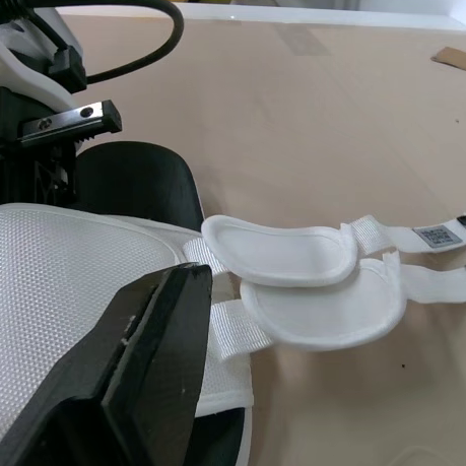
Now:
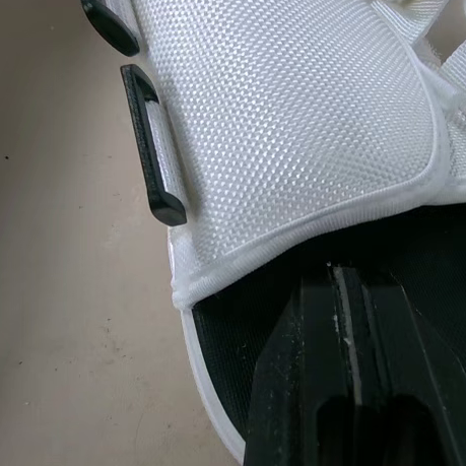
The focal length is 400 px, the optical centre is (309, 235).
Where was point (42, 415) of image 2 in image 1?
out of view
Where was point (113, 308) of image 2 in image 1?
out of view
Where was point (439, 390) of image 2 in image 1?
on the gripper
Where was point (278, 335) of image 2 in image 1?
on the gripper
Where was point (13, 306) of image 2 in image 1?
out of view
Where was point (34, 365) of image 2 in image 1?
out of view
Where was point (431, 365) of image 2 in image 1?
on the gripper
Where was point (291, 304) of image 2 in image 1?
on the gripper
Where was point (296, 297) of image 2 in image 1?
on the gripper
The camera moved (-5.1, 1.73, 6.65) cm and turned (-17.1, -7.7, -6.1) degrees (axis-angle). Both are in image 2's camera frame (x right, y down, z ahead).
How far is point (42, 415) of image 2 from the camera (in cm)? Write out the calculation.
Match in image 1: out of view, so can't triangulate
Depth by eye ≈ 9.4 cm
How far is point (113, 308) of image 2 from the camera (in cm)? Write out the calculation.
Match in image 1: out of view, so can't triangulate
Depth by eye ≈ 10.9 cm
